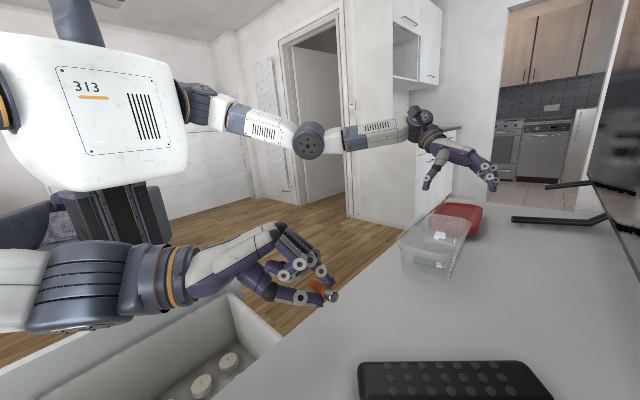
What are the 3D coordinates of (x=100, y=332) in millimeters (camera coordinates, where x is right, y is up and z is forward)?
(-357, -216, 379)

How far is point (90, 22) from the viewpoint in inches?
18.50

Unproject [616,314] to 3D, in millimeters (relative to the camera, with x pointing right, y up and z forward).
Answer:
(358, -138, 281)

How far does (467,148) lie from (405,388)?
0.508 metres

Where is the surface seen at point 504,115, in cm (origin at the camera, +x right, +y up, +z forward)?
(303.0, 138.8, 382.5)

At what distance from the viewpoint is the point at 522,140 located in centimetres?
332.1

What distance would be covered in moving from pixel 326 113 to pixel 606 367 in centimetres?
341.9

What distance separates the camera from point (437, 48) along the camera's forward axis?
8.581ft

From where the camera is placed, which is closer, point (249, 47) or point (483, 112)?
point (483, 112)

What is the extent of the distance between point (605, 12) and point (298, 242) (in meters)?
4.716

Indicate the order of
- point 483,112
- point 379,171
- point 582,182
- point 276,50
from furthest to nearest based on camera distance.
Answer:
point 276,50 > point 483,112 > point 379,171 > point 582,182

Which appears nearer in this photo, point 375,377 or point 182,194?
point 375,377

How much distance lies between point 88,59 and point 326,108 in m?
3.116

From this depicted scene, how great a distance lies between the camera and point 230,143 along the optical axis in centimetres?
356.6

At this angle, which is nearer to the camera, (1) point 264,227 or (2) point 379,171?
(1) point 264,227

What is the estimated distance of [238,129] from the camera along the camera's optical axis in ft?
2.257

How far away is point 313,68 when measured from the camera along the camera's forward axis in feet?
10.068

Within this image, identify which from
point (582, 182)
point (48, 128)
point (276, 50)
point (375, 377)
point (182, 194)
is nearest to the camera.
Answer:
point (375, 377)

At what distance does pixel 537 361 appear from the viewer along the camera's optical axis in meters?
0.237

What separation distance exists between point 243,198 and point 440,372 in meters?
3.893

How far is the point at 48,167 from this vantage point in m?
0.417

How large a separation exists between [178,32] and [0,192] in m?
2.688

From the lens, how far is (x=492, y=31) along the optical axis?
2.356m
